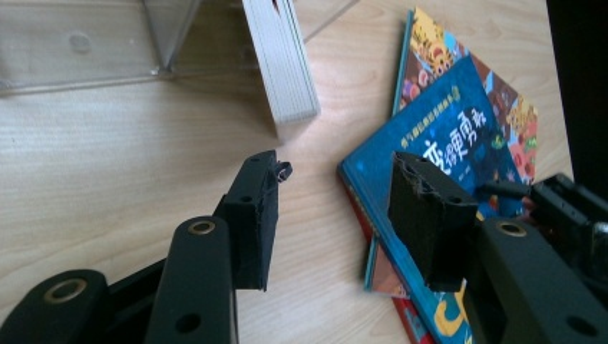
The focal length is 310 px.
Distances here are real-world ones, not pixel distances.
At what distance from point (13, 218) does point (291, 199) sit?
0.16 m

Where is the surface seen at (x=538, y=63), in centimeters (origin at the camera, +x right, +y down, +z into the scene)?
(36.3, -16.7, 47.7)

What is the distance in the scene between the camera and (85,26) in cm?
17.3

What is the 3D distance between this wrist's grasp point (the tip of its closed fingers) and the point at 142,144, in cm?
12.9

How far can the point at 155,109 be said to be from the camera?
189 millimetres

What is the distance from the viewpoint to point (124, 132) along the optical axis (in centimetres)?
17.9

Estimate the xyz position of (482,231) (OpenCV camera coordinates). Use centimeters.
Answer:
(4.0, 1.4, 7.0)

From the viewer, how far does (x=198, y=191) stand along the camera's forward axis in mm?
199

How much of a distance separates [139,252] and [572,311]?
191mm

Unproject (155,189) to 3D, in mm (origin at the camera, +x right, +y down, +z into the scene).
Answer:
(-89, 11, 186)

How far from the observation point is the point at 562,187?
0.935 ft

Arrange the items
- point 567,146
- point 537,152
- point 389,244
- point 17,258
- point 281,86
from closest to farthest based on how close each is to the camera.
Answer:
1. point 281,86
2. point 17,258
3. point 389,244
4. point 537,152
5. point 567,146

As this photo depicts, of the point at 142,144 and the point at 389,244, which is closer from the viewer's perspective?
the point at 142,144

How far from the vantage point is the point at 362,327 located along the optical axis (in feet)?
0.85

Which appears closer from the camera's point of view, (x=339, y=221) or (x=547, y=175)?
(x=339, y=221)

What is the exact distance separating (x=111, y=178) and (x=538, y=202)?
0.35 m

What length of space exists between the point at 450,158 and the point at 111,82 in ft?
0.91

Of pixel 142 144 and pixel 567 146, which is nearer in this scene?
pixel 142 144

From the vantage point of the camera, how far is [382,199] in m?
0.24

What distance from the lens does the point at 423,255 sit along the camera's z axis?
83 millimetres

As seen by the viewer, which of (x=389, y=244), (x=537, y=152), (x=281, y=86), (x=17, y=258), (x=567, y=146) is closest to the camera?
(x=281, y=86)

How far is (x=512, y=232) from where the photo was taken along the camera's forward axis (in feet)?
0.23

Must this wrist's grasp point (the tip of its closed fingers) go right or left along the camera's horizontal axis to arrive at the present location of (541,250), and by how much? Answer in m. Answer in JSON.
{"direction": "right", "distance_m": 0.038}

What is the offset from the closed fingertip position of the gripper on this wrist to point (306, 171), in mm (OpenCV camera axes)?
(-8, -2, 131)

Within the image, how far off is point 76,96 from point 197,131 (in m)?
0.07

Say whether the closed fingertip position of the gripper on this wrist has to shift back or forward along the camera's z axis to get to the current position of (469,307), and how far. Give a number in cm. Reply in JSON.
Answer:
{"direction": "back", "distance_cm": 4.0}

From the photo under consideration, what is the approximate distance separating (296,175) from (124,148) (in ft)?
0.38
